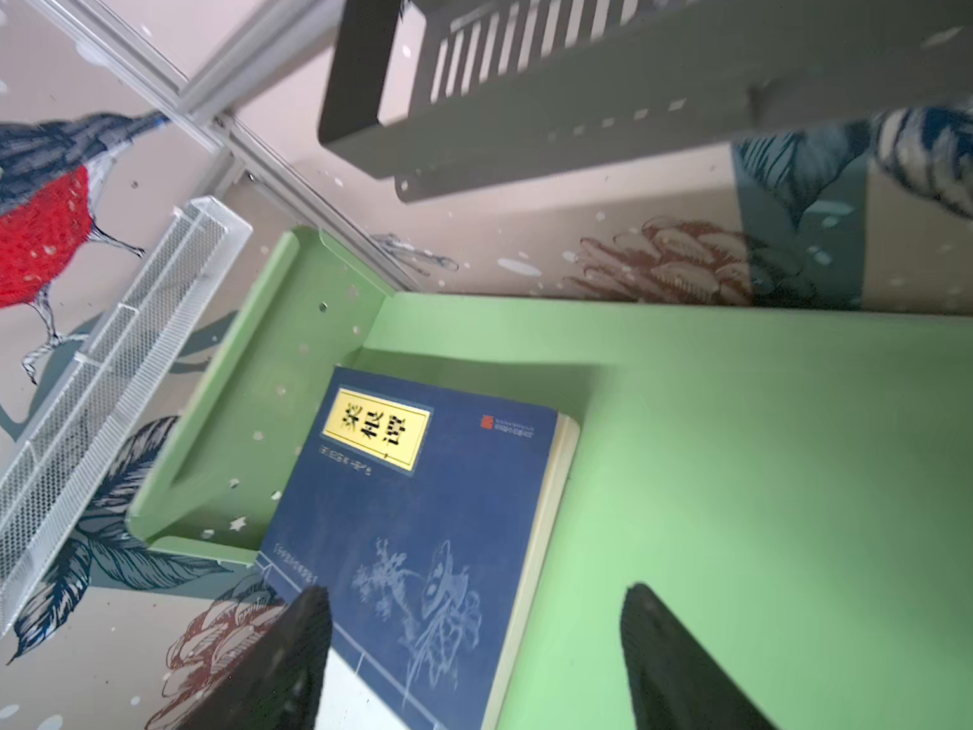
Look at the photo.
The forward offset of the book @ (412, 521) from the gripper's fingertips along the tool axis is 92 mm.
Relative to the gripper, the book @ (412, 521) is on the left.
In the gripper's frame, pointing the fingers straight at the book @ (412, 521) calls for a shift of 29 mm left and 71 mm down.
